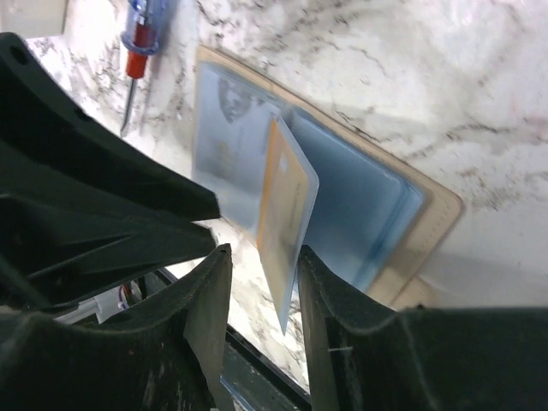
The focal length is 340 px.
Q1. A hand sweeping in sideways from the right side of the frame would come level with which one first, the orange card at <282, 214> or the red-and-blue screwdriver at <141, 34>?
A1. the orange card

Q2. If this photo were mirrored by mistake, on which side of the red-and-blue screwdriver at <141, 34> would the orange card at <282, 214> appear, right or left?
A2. left

